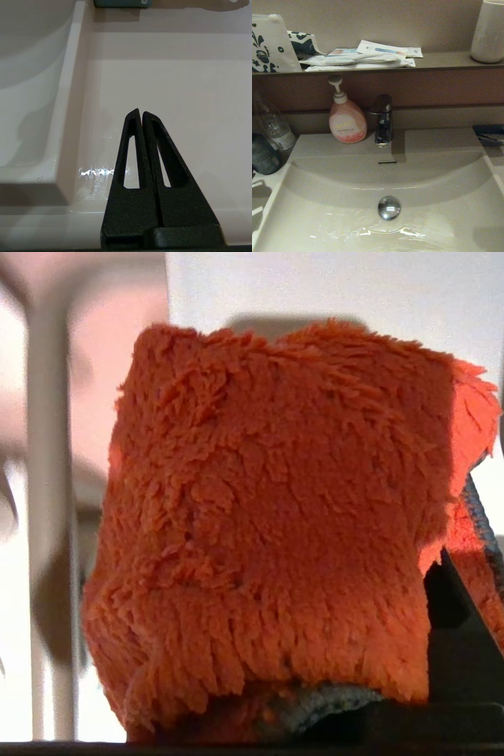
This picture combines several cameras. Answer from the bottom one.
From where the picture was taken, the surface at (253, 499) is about 7.1 cm away.
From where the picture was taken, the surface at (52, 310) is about 15.2 cm away.
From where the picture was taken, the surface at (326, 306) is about 14.8 cm away.
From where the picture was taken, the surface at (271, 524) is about 7.0 cm away.
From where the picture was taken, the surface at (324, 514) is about 6.9 cm away.
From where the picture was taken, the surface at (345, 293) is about 14.8 cm away.
